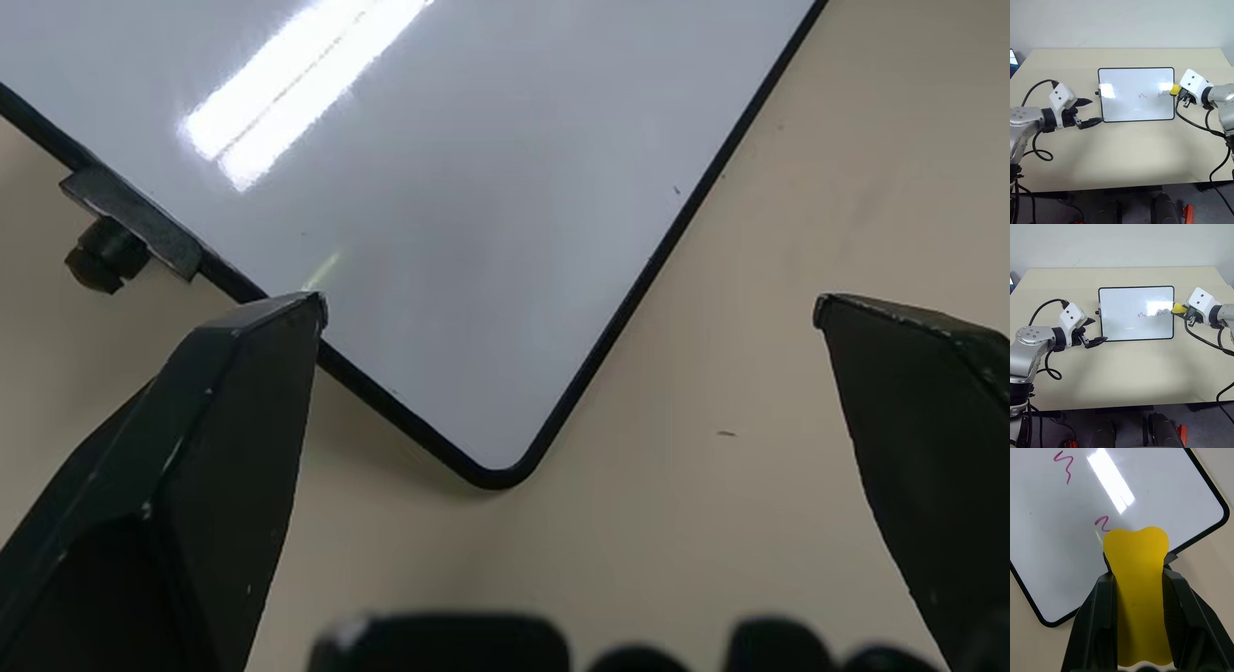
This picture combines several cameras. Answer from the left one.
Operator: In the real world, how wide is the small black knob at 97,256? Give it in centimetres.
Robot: 1.3 centimetres.
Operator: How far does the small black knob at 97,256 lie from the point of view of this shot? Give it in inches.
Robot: 5.2 inches.
